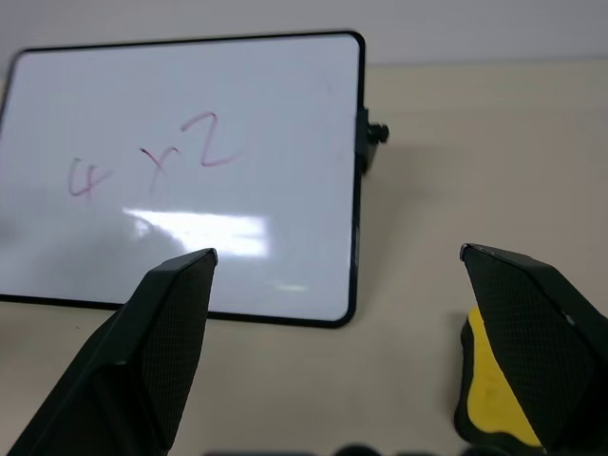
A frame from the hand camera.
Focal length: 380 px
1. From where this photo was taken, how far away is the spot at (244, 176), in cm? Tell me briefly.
Looking through the camera, the spot at (244, 176) is about 27.6 cm away.
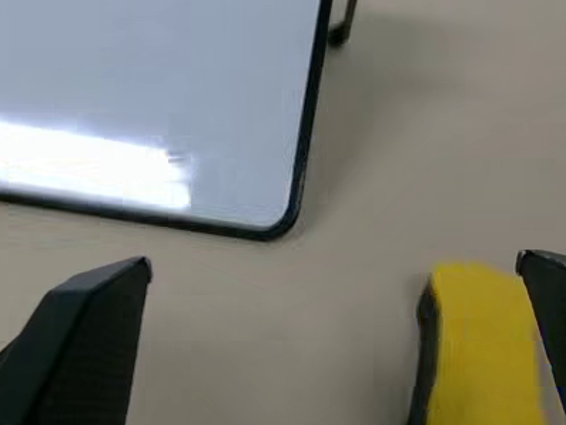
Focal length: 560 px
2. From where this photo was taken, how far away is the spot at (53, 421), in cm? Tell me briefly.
Looking through the camera, the spot at (53, 421) is about 6.3 cm away.
